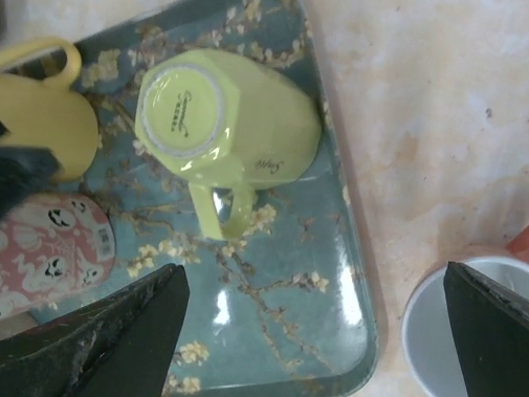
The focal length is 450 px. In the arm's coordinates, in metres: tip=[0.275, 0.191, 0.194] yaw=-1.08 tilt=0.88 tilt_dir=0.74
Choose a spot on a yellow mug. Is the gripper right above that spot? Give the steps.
Yellow mug: pixel (8, 107)
Where the gripper would land: (391, 232)
Error right in the image ≈ -0.250 m
Error up in the image ≈ 0.086 m
Image right, in the arm's axes = (cos(yaw), sin(yaw)) = (cos(-1.08), sin(-1.08)) = (0.471, -0.882)
Image up, in the arm's axes = (-sin(yaw), cos(yaw)) = (0.882, 0.471)
Move = error right * image right + error up * image up = -0.250 * (0.471, -0.882) + 0.086 * (0.882, 0.471) = (-0.042, 0.261) m
Target = tip + move = (0.275, 0.191) + (-0.042, 0.261) = (0.233, 0.452) m
Length of the move = sqrt((-0.042)^2 + 0.261^2) = 0.264 m
Lined up (within 0.02 m)? 0.264 >= 0.02, so no
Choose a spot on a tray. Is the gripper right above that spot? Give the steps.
Tray: pixel (302, 301)
Where the gripper would land: (391, 232)
Error right in the image ≈ -0.067 m
Error up in the image ≈ -0.053 m
Image right, in the arm's axes = (cos(yaw), sin(yaw)) = (cos(-1.08), sin(-1.08)) = (0.471, -0.882)
Image up, in the arm's axes = (-sin(yaw), cos(yaw)) = (0.882, 0.471)
Move = error right * image right + error up * image up = -0.067 * (0.471, -0.882) + (-0.053) * (0.882, 0.471) = (-0.078, 0.034) m
Target = tip + move = (0.275, 0.191) + (-0.078, 0.034) = (0.197, 0.225) m
Length of the move = sqrt((-0.078)^2 + 0.034^2) = 0.085 m
Lined up (within 0.02 m)? 0.085 >= 0.02, so no
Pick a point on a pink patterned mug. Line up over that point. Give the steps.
Pink patterned mug: pixel (19, 254)
Where the gripper would land: (391, 232)
Error right in the image ≈ -0.230 m
Error up in the image ≈ -0.013 m
Image right, in the arm's axes = (cos(yaw), sin(yaw)) = (cos(-1.08), sin(-1.08)) = (0.471, -0.882)
Image up, in the arm's axes = (-sin(yaw), cos(yaw)) = (0.882, 0.471)
Move = error right * image right + error up * image up = -0.230 * (0.471, -0.882) + (-0.013) * (0.882, 0.471) = (-0.120, 0.197) m
Target = tip + move = (0.275, 0.191) + (-0.120, 0.197) = (0.155, 0.388) m
Length of the move = sqrt((-0.120)^2 + 0.197^2) = 0.231 m
Lined up to begin with (within 0.02 m)? 0.231 >= 0.02, so no
